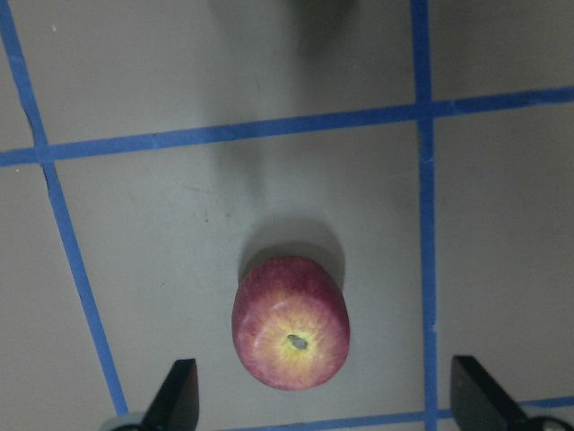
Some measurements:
Distance the end effector must still advance to draw level with the apple?
Options: 109 mm | 69 mm
69 mm
In this wrist-cam shot, is the apple on the left or the right side of the fingers?
Options: right | left
left
